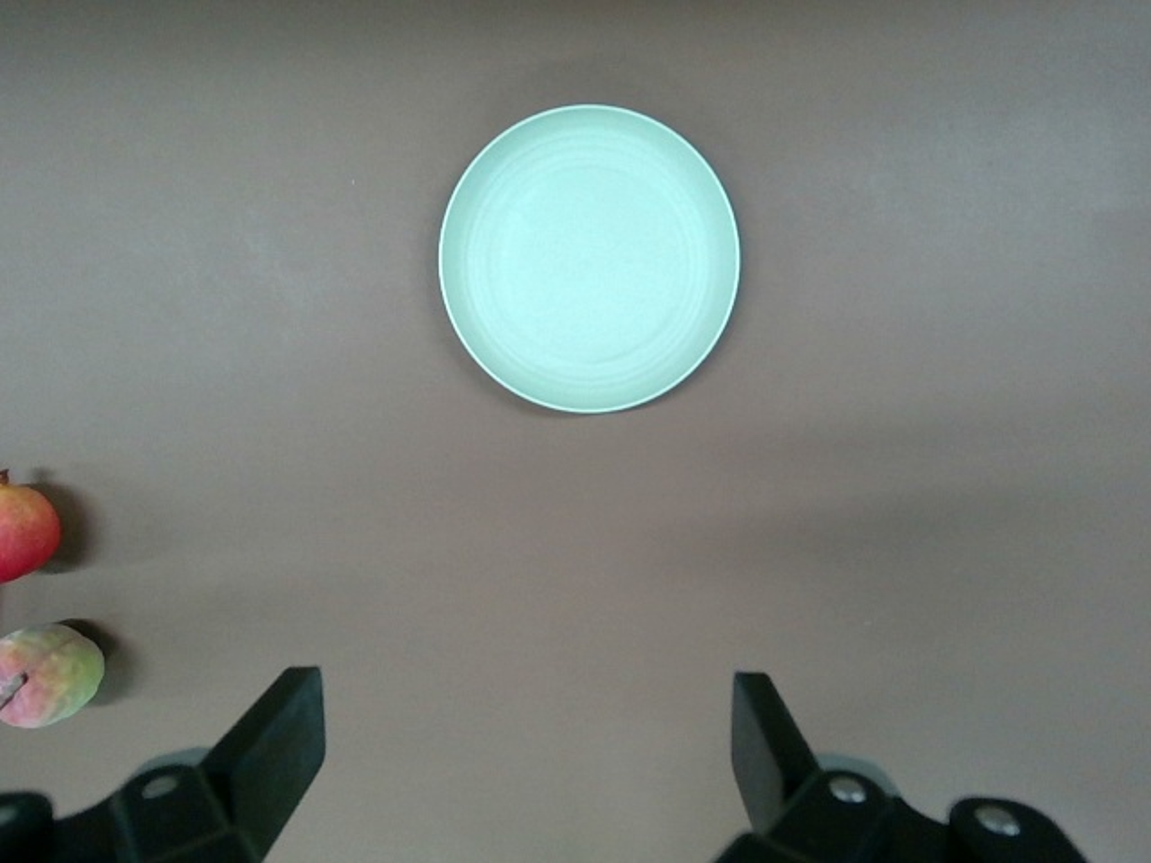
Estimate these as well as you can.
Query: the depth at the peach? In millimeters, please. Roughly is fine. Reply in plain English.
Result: About 533 mm from the camera.
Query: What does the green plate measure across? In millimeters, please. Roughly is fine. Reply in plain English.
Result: Roughly 230 mm.
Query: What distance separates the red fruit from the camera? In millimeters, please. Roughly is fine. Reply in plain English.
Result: The depth is 525 mm.
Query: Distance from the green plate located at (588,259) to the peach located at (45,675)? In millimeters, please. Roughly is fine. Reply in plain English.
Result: About 530 mm apart.
